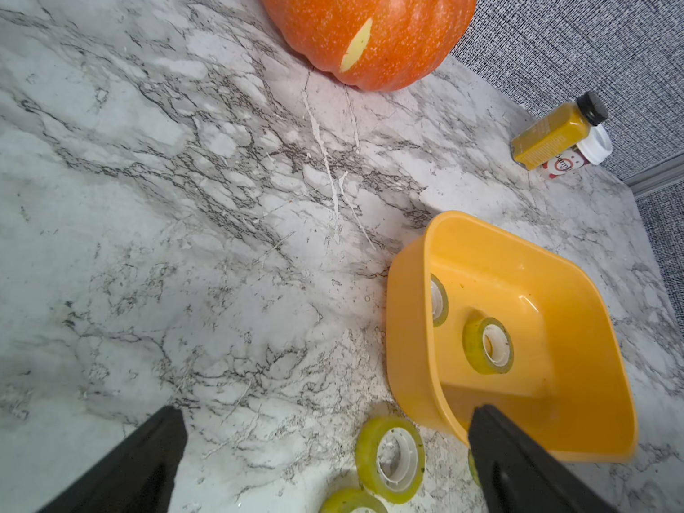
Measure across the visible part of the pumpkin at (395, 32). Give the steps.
True size ~ 16.9 cm
Opposite edges: (281, 32), (464, 32)
Size in the image = 464 - 281 = 183 px
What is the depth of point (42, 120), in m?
0.187
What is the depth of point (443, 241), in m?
0.268
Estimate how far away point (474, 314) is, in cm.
29.7
